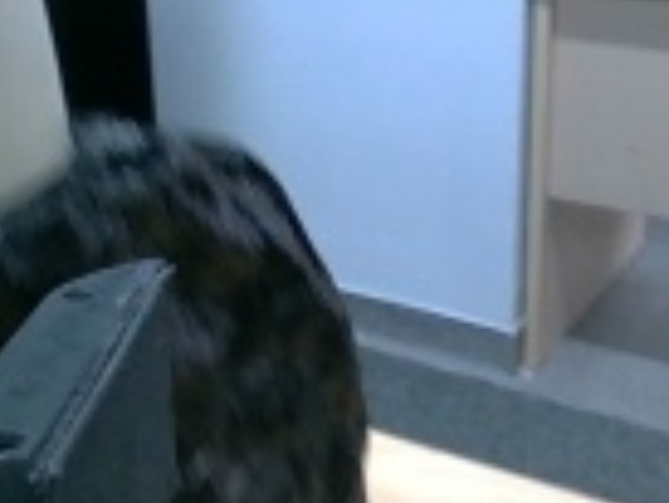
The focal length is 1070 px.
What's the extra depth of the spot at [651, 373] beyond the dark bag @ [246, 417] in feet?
Approximately 5.1 feet
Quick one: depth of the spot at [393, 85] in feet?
Approximately 5.6 feet
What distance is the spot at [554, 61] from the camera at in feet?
Approximately 5.2 feet
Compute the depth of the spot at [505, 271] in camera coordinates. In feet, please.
Approximately 5.7 feet
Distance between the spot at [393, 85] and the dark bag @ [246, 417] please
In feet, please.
Approximately 5.0 feet
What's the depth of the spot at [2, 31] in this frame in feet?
Approximately 0.5 feet
